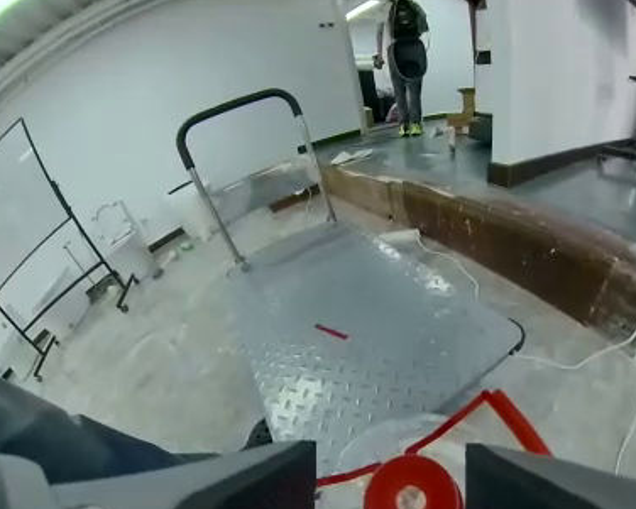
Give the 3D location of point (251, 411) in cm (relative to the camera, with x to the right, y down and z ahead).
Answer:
(-24.6, 50.0, 75.7)

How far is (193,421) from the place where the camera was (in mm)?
801

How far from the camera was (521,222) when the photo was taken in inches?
28.19

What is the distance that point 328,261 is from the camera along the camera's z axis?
1014 millimetres

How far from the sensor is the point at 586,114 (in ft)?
3.147

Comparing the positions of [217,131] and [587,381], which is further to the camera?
[217,131]

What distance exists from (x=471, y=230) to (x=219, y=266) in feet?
5.309

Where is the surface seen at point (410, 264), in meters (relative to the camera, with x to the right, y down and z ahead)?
(0.308, 0.027, 0.835)

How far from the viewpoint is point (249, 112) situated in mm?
2921

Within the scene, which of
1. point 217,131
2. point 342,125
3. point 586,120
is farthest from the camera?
point 342,125

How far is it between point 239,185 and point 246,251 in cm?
90.1

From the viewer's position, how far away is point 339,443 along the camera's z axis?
411mm

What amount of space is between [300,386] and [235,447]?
1.208 feet

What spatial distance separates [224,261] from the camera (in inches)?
75.11

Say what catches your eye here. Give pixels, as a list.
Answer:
- red cap (411, 503)

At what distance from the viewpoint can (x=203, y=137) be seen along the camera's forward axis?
2.839 meters

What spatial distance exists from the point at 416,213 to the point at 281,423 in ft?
3.861
